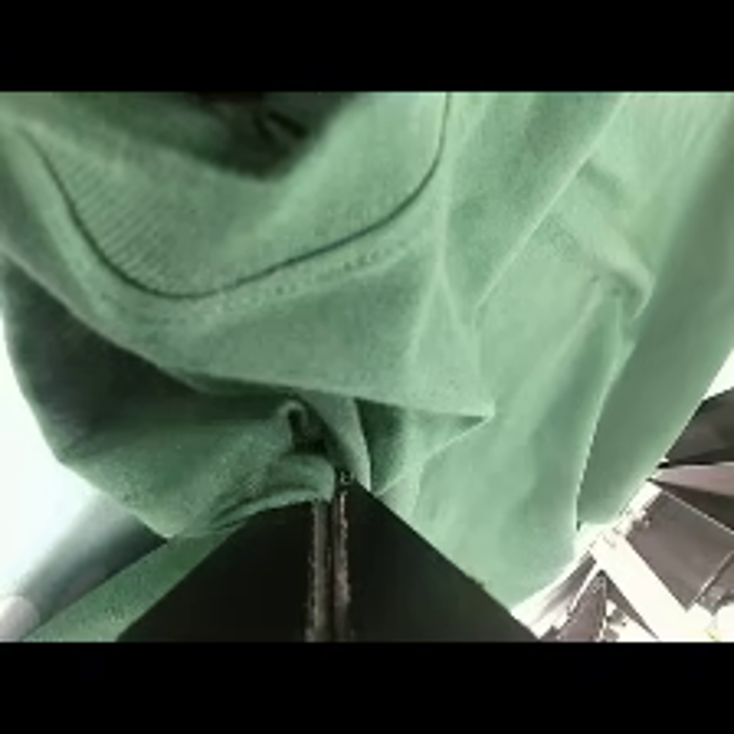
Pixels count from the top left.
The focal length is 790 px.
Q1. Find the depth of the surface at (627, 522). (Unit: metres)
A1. 0.642 metres

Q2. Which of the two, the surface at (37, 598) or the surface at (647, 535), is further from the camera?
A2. the surface at (647, 535)

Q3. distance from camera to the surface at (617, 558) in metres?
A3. 0.651 metres

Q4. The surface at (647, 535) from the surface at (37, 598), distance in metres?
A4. 0.571 metres

